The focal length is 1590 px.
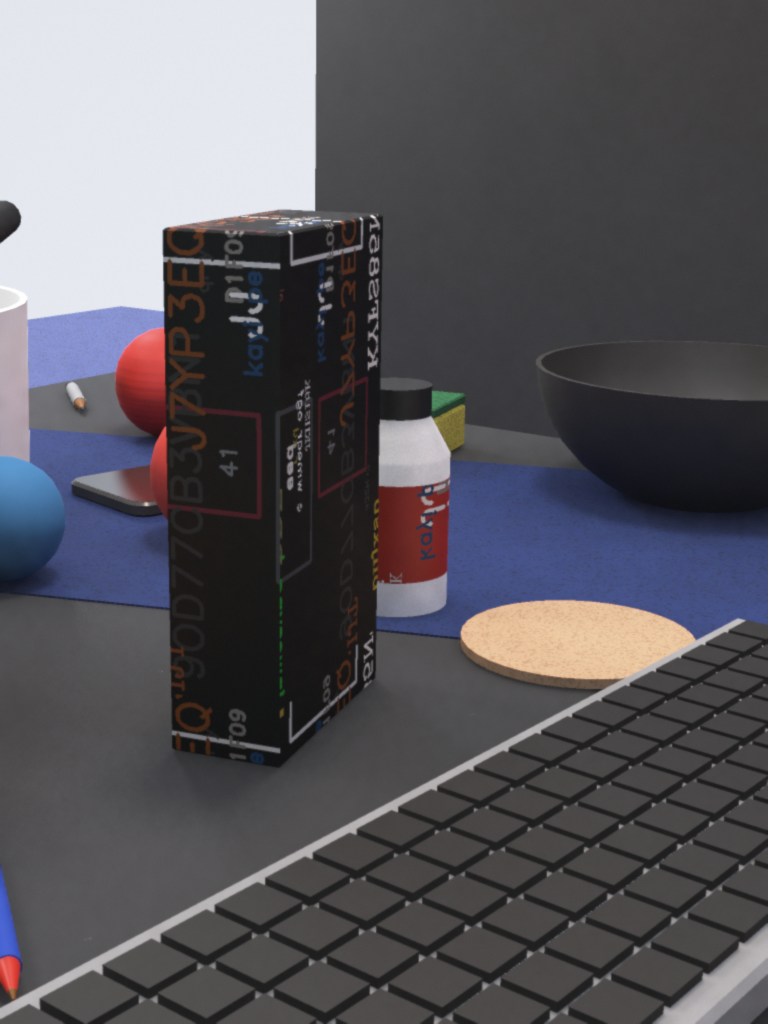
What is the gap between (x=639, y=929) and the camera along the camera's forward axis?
0.40 metres

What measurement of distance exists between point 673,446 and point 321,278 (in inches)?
13.28

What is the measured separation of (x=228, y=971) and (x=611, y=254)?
0.99 metres

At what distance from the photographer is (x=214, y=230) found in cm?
49.6

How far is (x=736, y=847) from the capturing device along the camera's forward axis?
445 mm

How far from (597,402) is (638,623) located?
0.19m

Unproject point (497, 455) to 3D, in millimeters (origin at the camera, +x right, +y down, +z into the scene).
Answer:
(71, -35, 994)

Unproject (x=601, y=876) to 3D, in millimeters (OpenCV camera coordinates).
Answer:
(58, 98, 428)

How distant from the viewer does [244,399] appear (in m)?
0.51

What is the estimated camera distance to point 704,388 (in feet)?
3.19

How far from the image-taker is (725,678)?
0.57 m

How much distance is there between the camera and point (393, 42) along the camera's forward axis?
137.3cm

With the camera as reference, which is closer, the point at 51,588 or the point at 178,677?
the point at 178,677

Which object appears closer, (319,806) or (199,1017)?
(199,1017)

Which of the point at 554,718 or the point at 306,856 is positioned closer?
the point at 306,856

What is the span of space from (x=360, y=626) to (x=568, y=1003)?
238 millimetres

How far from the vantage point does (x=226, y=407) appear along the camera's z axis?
509 mm

